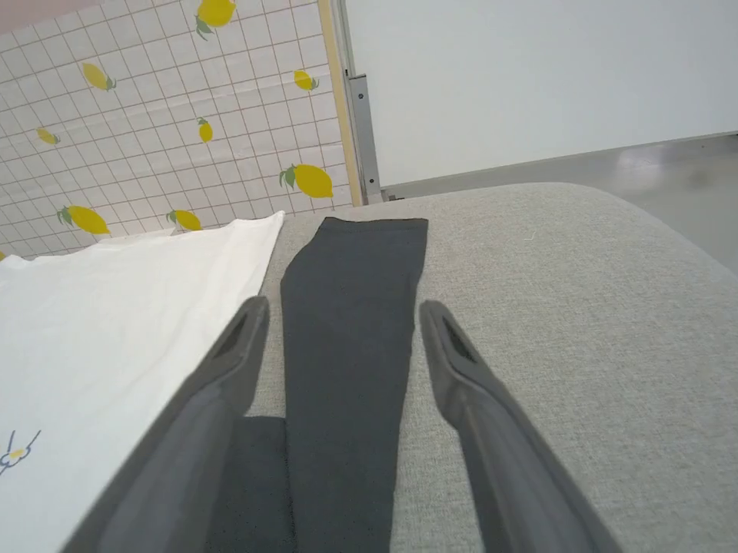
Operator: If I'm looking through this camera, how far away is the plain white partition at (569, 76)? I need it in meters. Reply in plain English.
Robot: The depth of the plain white partition at (569, 76) is 0.859 m.
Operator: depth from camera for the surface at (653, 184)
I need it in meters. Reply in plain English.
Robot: Along the camera's viewing axis, the surface at (653, 184) is 1.026 m out.
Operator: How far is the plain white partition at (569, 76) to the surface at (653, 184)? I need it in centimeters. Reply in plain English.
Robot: The distance of the plain white partition at (569, 76) from the surface at (653, 184) is about 39.0 cm.
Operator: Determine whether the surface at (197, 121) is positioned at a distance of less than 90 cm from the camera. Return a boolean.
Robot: True
